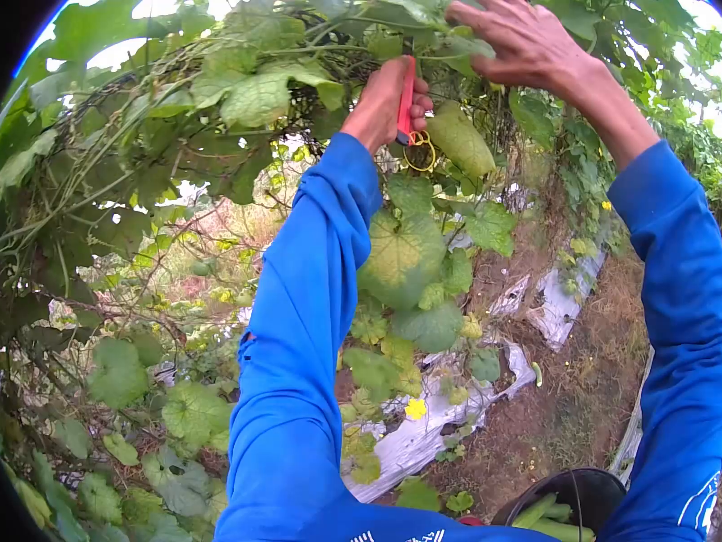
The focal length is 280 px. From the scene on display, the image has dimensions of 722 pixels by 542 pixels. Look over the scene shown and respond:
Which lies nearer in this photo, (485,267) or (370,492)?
(485,267)

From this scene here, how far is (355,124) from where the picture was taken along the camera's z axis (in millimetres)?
247

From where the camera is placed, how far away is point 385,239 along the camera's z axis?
1.413 ft

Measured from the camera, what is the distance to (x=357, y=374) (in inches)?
19.57

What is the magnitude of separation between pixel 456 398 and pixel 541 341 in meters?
0.893

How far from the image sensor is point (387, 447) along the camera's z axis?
1195 millimetres

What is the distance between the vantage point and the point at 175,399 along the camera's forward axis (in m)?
0.358

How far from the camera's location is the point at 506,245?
1.718 ft

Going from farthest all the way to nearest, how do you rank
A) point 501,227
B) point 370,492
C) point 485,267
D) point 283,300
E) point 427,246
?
1. point 370,492
2. point 485,267
3. point 501,227
4. point 427,246
5. point 283,300

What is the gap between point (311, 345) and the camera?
22.0 centimetres

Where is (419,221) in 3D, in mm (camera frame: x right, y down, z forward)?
(93, -81, 438)

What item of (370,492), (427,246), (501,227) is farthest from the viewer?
(370,492)

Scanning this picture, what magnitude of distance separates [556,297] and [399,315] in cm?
197.5

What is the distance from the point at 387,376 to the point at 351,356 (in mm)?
92

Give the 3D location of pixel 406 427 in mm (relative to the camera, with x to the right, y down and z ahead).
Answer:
(220, 810, 1256)

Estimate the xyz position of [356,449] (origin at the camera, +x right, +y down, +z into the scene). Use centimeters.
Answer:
(-3.3, 74.5, 98.8)

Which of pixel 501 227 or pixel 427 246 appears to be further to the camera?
pixel 501 227

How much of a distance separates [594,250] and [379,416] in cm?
215.6

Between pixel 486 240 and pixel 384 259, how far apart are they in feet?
0.802

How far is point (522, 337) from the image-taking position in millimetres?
1698

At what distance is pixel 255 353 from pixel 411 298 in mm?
290

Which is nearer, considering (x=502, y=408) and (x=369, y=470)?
(x=369, y=470)

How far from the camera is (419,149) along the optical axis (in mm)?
512
